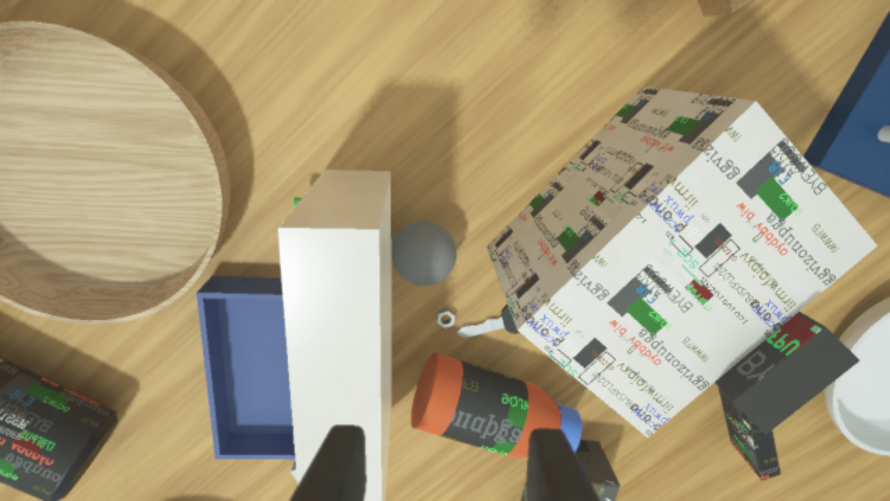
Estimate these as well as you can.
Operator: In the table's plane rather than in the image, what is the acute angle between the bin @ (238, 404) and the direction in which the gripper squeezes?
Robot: 87°
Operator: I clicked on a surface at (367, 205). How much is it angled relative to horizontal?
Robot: 90°
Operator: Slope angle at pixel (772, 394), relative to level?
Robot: 12°
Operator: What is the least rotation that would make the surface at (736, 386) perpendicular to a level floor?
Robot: 11°
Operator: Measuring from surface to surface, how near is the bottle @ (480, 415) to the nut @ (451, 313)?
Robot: 1.5 centimeters
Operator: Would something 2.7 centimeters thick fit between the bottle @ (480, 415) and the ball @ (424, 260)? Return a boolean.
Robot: true
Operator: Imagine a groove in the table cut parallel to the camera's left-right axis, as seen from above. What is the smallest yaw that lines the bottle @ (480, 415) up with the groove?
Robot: 22°
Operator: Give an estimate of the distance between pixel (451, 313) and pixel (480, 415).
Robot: 5.8 centimeters
